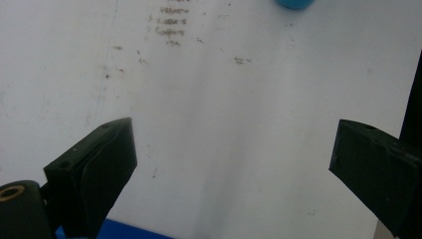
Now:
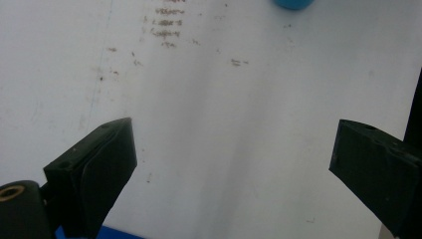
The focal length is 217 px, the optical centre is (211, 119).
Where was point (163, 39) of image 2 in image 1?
[168, 37]
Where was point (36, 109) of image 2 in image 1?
[43, 106]
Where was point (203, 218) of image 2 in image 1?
[208, 211]
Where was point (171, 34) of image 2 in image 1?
[176, 33]
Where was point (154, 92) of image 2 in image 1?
[159, 89]
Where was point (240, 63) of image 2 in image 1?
[243, 61]
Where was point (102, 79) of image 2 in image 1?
[107, 76]
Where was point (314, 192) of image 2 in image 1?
[314, 185]
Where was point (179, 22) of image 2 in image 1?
[184, 21]
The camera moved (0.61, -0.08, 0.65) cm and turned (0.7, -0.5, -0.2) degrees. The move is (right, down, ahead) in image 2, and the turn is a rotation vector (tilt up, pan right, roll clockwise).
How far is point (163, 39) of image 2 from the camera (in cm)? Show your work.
Match in image 1: (168, 37)
Lens distortion: small
With the camera's turn undone = (168, 37) rotated by (-0.7, 0.5, 0.2) degrees = (170, 40)
Shift in x = 170 − 163 = 7 px, too small to triangulate
Estimated depth ≈ 21.5 cm
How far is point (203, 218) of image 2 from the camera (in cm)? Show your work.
Match in image 1: (208, 211)
Lens distortion: small
With the camera's turn undone = (208, 211) rotated by (-0.7, 0.5, 0.2) degrees = (210, 214)
Shift in x = 210 − 203 = 7 px, too small to triangulate
Estimated depth ≈ 21.1 cm
